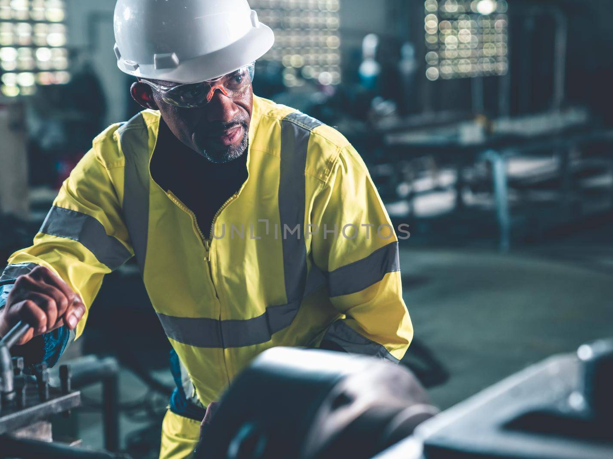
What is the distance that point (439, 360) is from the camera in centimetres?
376

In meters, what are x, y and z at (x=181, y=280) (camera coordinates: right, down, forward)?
(-0.23, 0.09, 1.37)

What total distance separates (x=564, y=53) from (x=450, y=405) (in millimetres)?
12148

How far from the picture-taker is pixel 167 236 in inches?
54.1

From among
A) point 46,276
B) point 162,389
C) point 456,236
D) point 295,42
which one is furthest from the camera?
point 295,42

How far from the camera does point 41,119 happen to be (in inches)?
278

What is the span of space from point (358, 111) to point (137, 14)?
17.3ft

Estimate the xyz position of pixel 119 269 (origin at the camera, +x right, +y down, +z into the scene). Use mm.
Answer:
(-947, 201, 3754)

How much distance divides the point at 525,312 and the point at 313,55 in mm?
6750

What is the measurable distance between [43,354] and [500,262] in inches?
188

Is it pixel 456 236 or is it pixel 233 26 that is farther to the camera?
pixel 456 236

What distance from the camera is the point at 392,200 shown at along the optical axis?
6.04 m

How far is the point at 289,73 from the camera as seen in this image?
30.5 ft

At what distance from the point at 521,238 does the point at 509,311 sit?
2.01 m

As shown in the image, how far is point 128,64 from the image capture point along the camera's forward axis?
1.50m

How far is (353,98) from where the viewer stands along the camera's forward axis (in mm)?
6647

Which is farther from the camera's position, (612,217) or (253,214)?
(612,217)

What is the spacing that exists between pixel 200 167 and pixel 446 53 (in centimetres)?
1157

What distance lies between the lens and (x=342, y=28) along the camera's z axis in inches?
423

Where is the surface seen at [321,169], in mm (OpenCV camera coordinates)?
(27, -108, 1321)

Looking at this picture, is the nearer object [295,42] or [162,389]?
[162,389]

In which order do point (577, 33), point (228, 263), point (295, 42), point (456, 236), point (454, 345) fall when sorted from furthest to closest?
point (577, 33)
point (295, 42)
point (456, 236)
point (454, 345)
point (228, 263)

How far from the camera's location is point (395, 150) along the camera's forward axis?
586 cm
